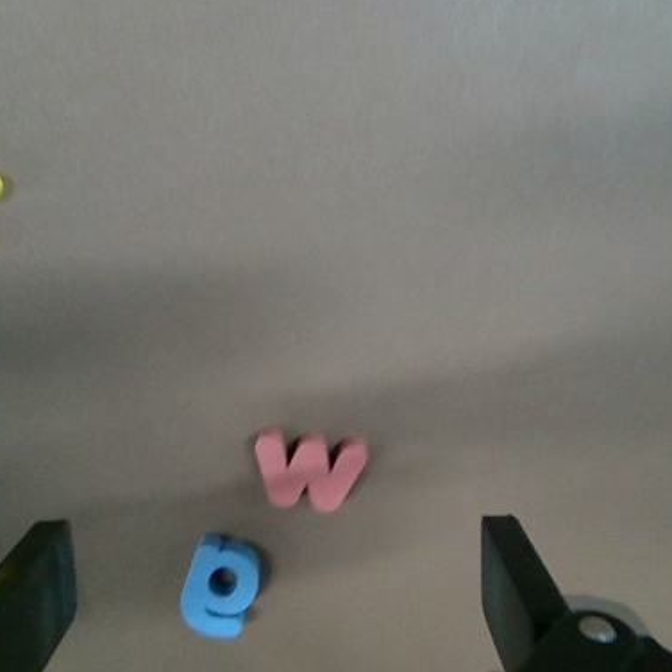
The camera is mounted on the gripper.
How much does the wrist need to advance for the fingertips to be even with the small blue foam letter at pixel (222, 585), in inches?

2.4in

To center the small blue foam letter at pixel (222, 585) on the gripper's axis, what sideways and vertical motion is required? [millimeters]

23mm left, then 51mm down

